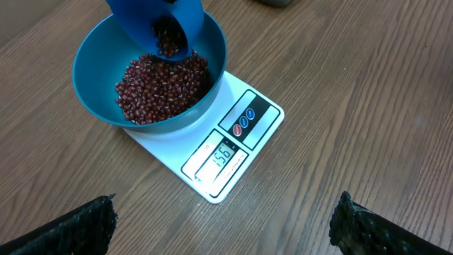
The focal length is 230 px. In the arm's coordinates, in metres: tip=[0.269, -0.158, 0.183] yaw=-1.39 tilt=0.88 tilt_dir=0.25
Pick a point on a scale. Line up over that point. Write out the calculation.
Scale: at (243, 134)
Going straight down, the gripper lands at: (237, 223)
Error right in the image ≈ 0.009 m
Error up in the image ≈ 0.103 m
Image right, in the arm's axes = (cos(yaw), sin(yaw)) = (cos(-1.39), sin(-1.39)) = (0.180, -0.984)
Image up, in the arm's axes = (-sin(yaw), cos(yaw)) = (0.984, 0.180)
Move = error right × image right + error up × image up = 0.009 × (0.180, -0.984) + 0.103 × (0.984, 0.180) = (0.103, 0.010) m
New position = tip + move = (0.269, -0.158) + (0.103, 0.010) = (0.372, -0.148) m
Distance to move = √(0.103² + 0.010²) = 0.103 m
Already lined up (within 0.02 m)? 0.103 ≥ 0.02, so no
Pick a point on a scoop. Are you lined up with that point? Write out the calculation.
Scoop: at (159, 20)
Going straight down, the gripper lands at: (237, 223)
Error right in the image ≈ -0.079 m
Error up in the image ≈ 0.194 m
Image right, in the arm's axes = (cos(yaw), sin(yaw)) = (cos(-1.39), sin(-1.39)) = (0.180, -0.984)
Image up, in the arm's axes = (-sin(yaw), cos(yaw)) = (0.984, 0.180)
Move = error right × image right + error up × image up = -0.079 × (0.180, -0.984) + 0.194 × (0.984, 0.180) = (0.177, 0.113) m
New position = tip + move = (0.269, -0.158) + (0.177, 0.113) = (0.446, -0.045) m
Distance to move = √(0.177² + 0.113²) = 0.210 m
Lined up (within 0.02 m)? 0.210 ≥ 0.02, so no
